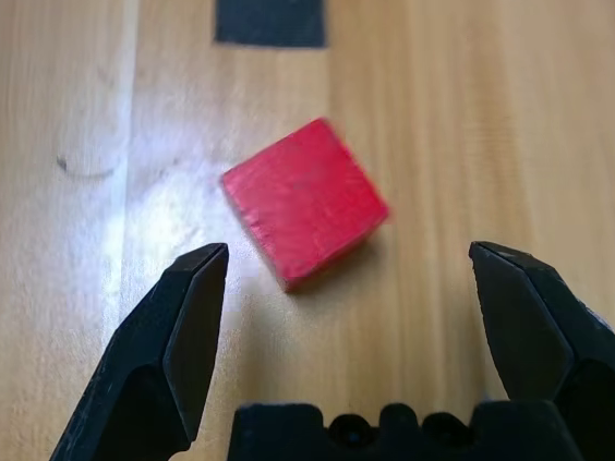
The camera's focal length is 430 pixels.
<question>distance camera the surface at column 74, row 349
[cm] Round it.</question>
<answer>Looking through the camera, the surface at column 74, row 349 is about 15 centimetres away.</answer>
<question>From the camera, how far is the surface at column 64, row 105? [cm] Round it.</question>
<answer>From the lens, the surface at column 64, row 105 is about 17 centimetres away.</answer>
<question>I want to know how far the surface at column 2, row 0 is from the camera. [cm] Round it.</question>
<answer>From the viewpoint of this photo, the surface at column 2, row 0 is 18 centimetres away.</answer>
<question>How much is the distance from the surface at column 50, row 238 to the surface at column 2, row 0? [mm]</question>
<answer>The vector from the surface at column 50, row 238 to the surface at column 2, row 0 has a length of 104 millimetres.</answer>
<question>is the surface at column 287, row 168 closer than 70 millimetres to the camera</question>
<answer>no</answer>
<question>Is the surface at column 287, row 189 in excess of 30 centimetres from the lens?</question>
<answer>no</answer>
